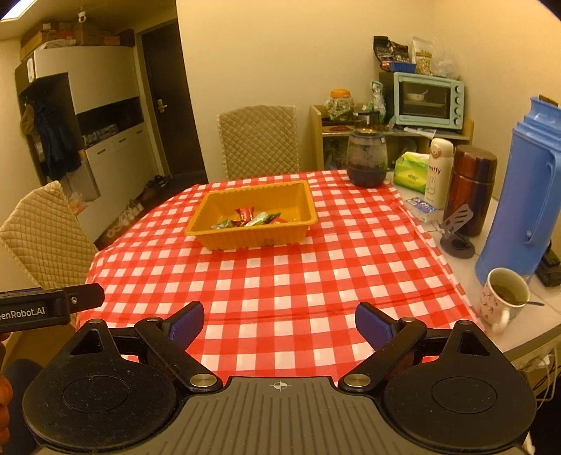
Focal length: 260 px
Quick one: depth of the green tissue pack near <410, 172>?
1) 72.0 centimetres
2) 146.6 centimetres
1) 72.0 centimetres
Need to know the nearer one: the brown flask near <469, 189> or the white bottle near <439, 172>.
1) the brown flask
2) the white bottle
1) the brown flask
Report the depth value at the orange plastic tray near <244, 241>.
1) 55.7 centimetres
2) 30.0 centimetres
1) 55.7 centimetres
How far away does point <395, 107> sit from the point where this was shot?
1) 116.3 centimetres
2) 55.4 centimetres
1) 116.3 centimetres
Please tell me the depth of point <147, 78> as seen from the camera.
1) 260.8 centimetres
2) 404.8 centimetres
1) 260.8 centimetres
